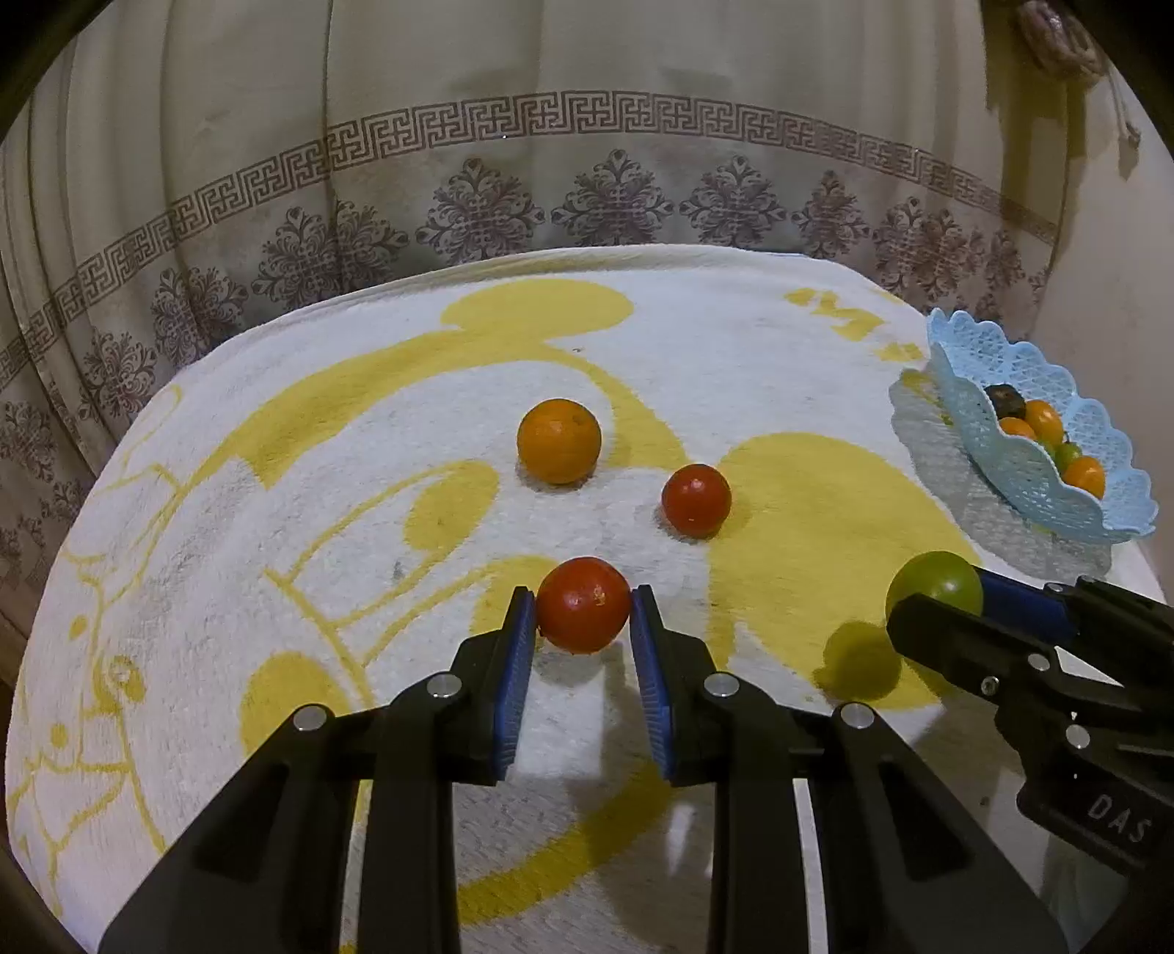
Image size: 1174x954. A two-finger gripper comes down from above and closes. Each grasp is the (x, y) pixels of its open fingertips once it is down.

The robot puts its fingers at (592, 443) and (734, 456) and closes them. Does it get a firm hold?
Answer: No

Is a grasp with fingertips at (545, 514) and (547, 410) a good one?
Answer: Yes

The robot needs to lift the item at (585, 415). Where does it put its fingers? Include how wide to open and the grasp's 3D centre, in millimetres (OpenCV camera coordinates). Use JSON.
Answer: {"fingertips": [[492, 450], [635, 460]], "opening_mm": 68, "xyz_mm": [-10, -14, 211]}

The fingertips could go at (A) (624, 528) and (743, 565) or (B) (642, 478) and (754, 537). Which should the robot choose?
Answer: B

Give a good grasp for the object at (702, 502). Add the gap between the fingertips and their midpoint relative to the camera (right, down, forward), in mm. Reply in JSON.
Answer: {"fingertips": [[635, 498], [749, 525]], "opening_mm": 51, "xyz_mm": [47, 12, 187]}

